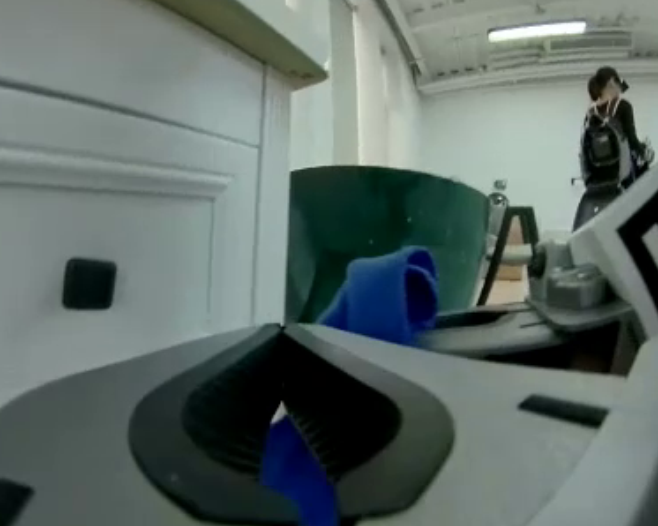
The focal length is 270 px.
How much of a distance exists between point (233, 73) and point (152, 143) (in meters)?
0.118

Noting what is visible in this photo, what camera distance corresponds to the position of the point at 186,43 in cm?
14.4

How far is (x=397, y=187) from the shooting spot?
0.527m

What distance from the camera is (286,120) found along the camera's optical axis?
0.277m

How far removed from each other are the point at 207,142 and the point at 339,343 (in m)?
0.184

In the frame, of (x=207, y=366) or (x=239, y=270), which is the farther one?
(x=239, y=270)

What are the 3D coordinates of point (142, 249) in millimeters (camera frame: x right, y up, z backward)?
(-129, 4, -158)

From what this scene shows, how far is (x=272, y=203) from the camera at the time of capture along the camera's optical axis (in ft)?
0.896

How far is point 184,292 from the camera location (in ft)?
0.645

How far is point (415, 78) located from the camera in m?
3.355

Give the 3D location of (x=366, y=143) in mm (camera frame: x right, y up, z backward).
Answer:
(374, 1088, -2307)

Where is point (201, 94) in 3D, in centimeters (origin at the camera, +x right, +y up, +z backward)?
(-10.3, 13.6, -17.1)

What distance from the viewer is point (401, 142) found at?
3.004m

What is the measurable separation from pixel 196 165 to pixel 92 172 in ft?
0.267

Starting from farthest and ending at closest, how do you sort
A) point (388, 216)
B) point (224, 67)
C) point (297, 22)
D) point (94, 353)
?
point (388, 216)
point (297, 22)
point (224, 67)
point (94, 353)

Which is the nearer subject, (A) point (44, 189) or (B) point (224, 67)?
(A) point (44, 189)

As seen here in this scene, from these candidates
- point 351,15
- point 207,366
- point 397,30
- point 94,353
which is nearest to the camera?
point 207,366

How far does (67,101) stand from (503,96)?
14.457ft

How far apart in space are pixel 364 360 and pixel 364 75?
286.3cm

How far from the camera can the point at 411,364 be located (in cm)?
8.3

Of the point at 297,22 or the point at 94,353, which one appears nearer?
the point at 94,353

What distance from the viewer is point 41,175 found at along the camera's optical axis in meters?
0.086

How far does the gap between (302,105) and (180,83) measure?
1.319 m
